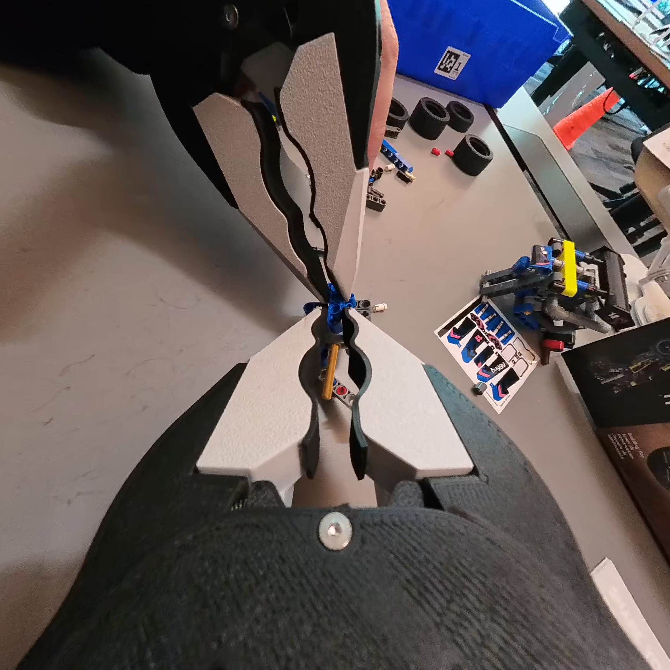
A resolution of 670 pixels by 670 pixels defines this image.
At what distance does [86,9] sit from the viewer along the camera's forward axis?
0.17 metres

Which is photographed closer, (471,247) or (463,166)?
(471,247)

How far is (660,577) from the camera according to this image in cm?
20.5

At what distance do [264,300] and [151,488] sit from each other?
0.14 metres

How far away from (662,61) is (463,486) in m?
1.98

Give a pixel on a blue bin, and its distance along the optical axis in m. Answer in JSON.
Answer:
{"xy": [471, 47], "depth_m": 0.371}

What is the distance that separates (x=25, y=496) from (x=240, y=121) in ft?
0.57

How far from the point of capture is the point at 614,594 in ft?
0.61

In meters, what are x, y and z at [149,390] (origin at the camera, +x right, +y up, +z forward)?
(-0.095, -0.028, 0.144)

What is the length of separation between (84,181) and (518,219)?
42.0 centimetres

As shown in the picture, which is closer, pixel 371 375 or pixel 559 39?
pixel 371 375

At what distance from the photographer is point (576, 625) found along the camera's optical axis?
4.0cm

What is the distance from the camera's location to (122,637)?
39 millimetres

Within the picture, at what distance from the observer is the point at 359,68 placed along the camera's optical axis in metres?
0.10

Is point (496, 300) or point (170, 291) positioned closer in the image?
point (170, 291)

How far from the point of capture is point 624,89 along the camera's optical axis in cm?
126.6

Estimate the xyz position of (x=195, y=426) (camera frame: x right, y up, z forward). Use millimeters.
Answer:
(-36, -24, 73)

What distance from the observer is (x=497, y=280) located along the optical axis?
0.26 metres

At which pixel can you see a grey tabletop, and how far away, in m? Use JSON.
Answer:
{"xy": [126, 290], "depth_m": 0.159}

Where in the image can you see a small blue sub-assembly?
[335,311]
